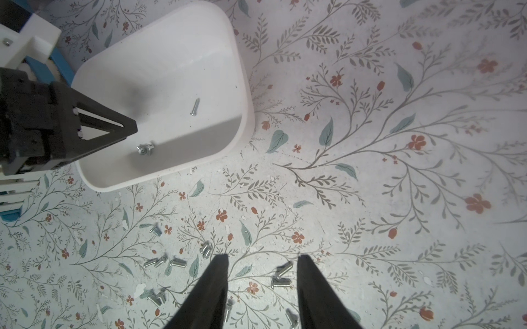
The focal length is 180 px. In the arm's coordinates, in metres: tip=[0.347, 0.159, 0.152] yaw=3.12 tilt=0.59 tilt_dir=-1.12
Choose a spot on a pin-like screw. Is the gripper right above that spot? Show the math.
Pin-like screw: at (151, 262)
Where the gripper would land: (295, 210)
Offset right in the image ≈ -0.220 m
Offset up in the image ≈ -0.087 m
Image right, in the arm's axes = (cos(yaw), sin(yaw)) = (cos(3.12), sin(3.12)) = (-1.000, 0.022)
Image up, in the arm's axes = (-sin(yaw), cos(yaw)) = (-0.022, -1.000)
Move = offset right × image right + offset up × image up = -0.220 × (-1.000, 0.022) + (-0.087) × (-0.022, -1.000) = (0.222, 0.082) m
Target = tip + move = (0.347, 0.159) + (0.222, 0.082) = (0.569, 0.241) m
Distance to move = √(0.222² + 0.082²) = 0.237 m
Lined up (within 0.02 m)? 0.237 ≥ 0.02, so no
